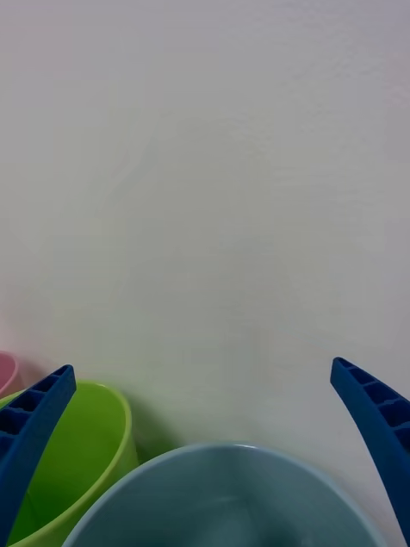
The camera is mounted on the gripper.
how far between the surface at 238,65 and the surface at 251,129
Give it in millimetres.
35

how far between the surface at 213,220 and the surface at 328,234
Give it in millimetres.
74

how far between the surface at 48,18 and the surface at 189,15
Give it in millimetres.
121

